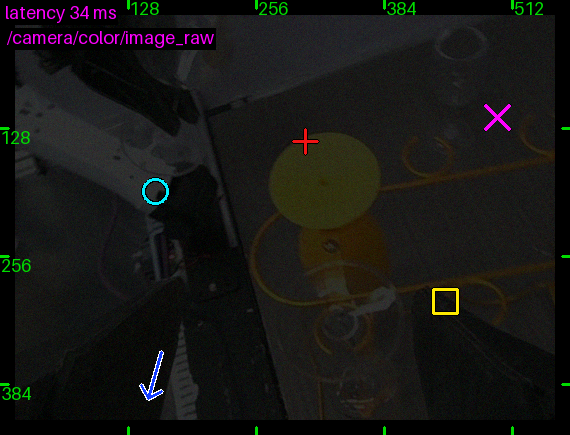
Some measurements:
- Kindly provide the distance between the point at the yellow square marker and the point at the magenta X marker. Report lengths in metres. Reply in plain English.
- Best guess: 0.707 m.
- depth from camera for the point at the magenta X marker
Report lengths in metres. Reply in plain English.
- Looks like 0.745 m.
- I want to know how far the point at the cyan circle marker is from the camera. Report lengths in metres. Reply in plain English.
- Close to 0.598 m.
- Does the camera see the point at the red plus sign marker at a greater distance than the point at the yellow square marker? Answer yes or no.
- Yes.
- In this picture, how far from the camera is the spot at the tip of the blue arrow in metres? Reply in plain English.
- I'd say 0.119 m.
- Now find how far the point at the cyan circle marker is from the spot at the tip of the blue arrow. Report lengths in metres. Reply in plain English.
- Estimated: 0.499 m.
